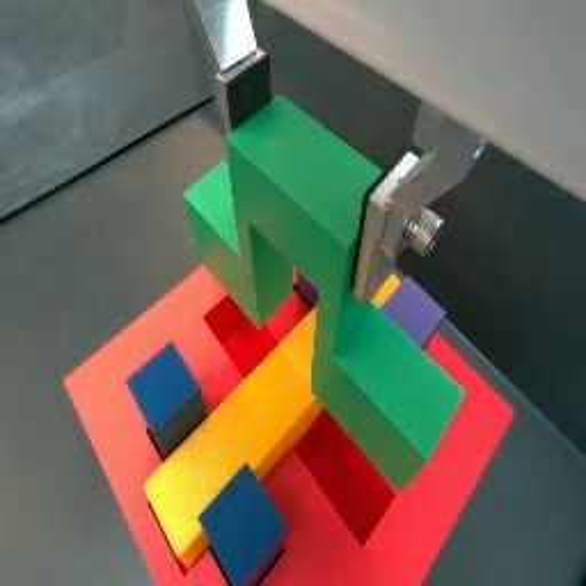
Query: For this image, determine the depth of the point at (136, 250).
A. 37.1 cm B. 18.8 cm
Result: A
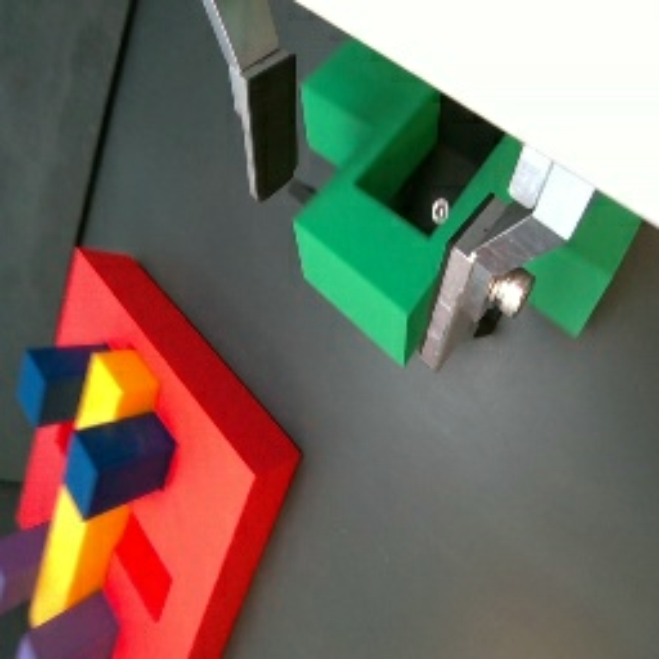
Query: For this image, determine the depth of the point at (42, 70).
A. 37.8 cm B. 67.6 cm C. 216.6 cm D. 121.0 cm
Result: A
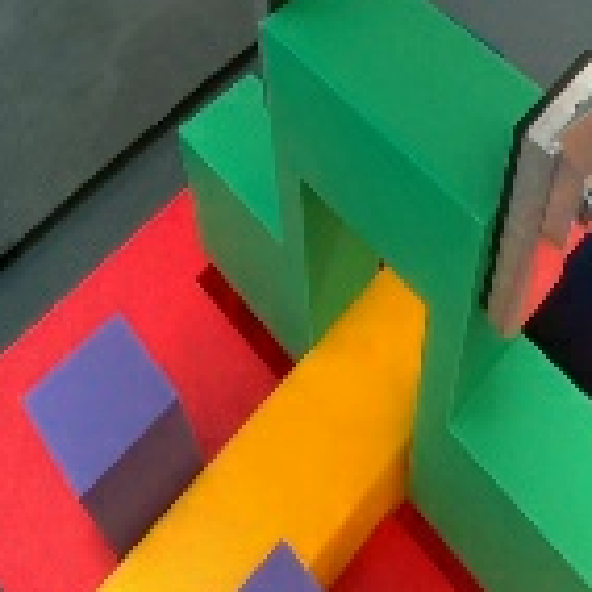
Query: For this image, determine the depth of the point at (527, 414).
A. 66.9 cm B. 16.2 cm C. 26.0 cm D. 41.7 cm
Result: B
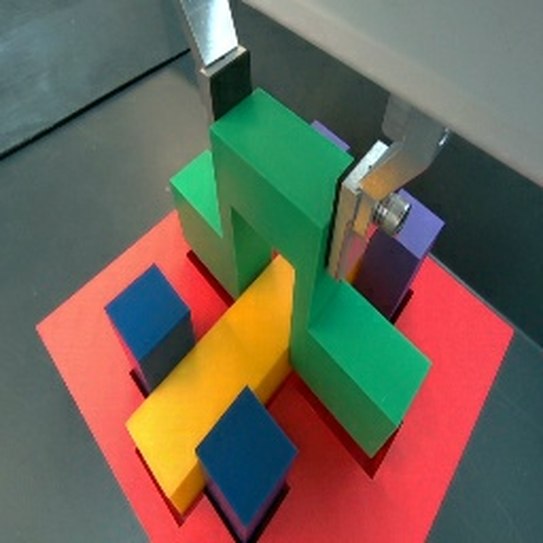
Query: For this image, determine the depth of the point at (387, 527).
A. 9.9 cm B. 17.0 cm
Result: B
